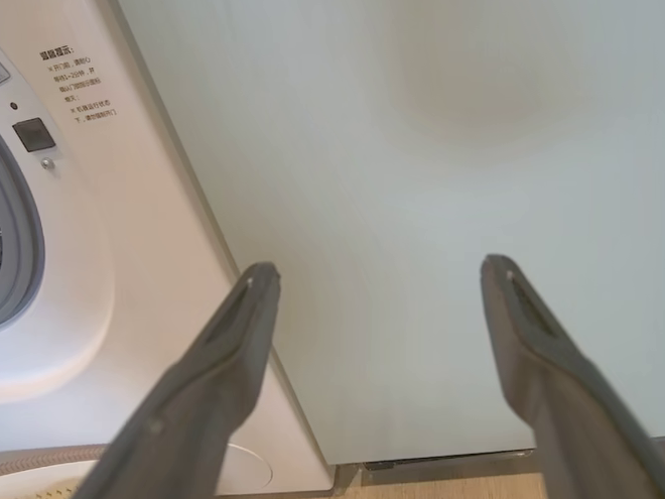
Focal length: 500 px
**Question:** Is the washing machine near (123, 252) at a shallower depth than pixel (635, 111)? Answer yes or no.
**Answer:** no

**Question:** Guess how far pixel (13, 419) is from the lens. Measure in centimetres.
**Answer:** 55.0 centimetres.

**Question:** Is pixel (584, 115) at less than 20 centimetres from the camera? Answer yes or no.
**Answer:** no

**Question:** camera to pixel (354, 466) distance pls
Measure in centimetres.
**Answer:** I'd say 59.2 centimetres.

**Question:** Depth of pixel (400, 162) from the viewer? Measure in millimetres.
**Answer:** Roughly 311 millimetres from the viewpoint.

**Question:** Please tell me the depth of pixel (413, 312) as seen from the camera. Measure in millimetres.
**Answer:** Roughly 387 millimetres.

